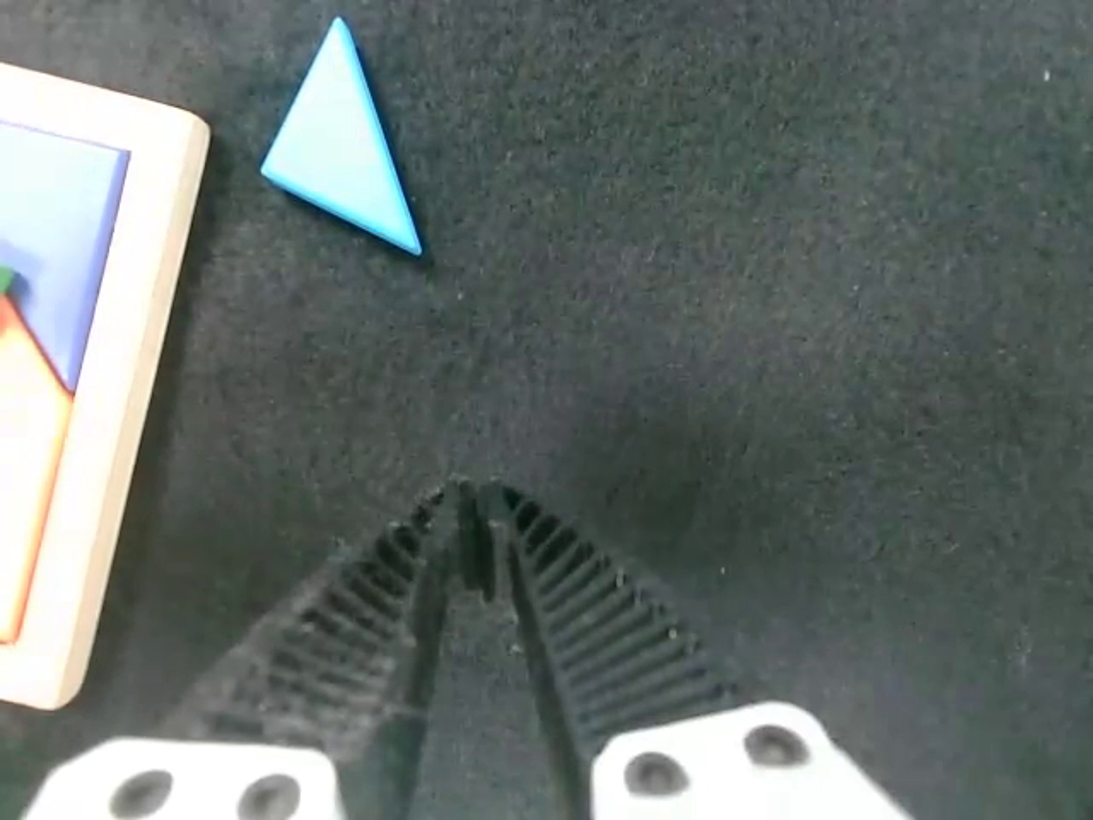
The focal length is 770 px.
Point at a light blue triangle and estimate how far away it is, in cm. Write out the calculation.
Pixel: (345, 149)
Opposite edges: (264, 174), (385, 134)
Apparent size = sqrt((385 - 264)^2 + (174 - 134)^2) = 127 px
Physical size ≈ 2.5 cm
Distance from the camera = focal length * physical size / apparent size = 770 * 2.5 / 127 = 15.2 cm
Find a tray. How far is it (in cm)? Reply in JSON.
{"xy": [120, 340], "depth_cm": 15.3}
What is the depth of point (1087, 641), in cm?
16.1
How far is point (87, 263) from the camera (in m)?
0.152
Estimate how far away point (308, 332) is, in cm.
15.9
